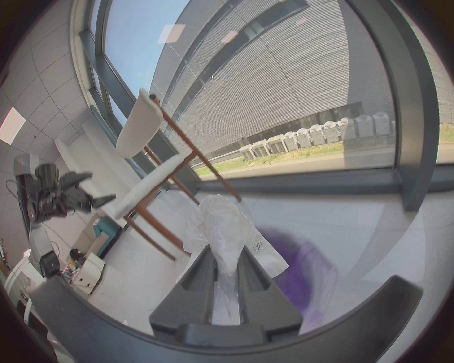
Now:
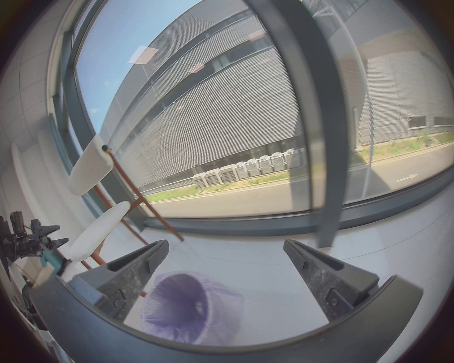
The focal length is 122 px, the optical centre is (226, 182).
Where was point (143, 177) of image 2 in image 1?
[195, 136]
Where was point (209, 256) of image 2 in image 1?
[272, 217]
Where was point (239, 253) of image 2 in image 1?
[311, 214]
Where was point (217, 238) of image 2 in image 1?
[281, 198]
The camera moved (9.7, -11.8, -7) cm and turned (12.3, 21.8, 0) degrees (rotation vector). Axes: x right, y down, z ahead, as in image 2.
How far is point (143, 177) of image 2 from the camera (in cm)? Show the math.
Same point in image 1: (195, 136)
Lens distortion: too large to triangulate
Estimated depth ≈ 81.0 cm
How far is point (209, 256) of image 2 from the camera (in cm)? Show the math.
Same point in image 1: (272, 217)
Lens distortion: too large to triangulate
Estimated depth ≈ 57.8 cm
